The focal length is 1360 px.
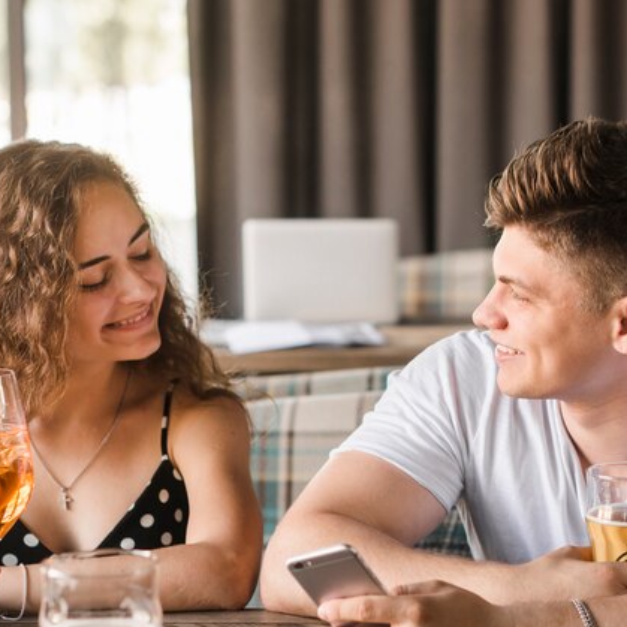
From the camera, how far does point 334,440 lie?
220 centimetres

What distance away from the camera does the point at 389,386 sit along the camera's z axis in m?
1.90

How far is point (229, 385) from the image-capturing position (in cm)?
207

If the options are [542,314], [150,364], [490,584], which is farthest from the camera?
[150,364]

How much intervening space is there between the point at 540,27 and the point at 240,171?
111 centimetres

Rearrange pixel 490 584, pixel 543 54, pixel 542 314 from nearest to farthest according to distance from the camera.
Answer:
pixel 490 584, pixel 542 314, pixel 543 54

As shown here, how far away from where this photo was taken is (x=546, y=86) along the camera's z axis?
4519 mm

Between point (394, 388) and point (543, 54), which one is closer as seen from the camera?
point (394, 388)

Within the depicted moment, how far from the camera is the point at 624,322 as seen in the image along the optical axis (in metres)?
1.77

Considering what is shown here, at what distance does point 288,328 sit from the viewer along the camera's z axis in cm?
337

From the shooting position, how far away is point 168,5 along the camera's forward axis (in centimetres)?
485

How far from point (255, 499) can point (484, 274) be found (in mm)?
2429

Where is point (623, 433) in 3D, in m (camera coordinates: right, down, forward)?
(0.40, 0.16, 1.76)

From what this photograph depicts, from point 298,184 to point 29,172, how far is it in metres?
2.81

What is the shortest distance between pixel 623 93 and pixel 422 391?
9.69 feet

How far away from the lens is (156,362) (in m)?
2.06

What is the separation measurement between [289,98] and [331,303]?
3.99 feet

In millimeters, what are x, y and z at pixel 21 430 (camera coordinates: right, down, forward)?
(-288, 115, 1337)

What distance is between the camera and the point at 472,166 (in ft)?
14.9

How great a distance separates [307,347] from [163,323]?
1.19 meters

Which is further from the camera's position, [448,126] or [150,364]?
[448,126]

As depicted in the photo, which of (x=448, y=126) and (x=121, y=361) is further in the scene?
(x=448, y=126)

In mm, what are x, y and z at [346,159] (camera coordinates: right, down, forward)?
(111, -521, 4612)
